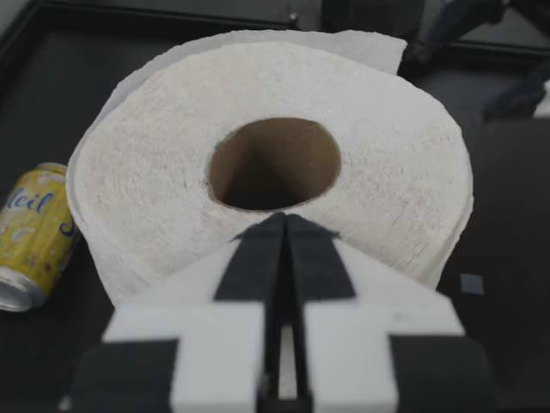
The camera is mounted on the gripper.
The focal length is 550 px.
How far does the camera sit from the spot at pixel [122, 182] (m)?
0.155 m

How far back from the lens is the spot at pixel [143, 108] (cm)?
17.4 cm

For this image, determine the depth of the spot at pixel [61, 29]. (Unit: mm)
645 mm

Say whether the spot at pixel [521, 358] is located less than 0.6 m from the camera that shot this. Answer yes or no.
Yes

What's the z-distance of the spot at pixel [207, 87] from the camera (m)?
0.182 m

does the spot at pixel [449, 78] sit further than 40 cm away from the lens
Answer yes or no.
Yes

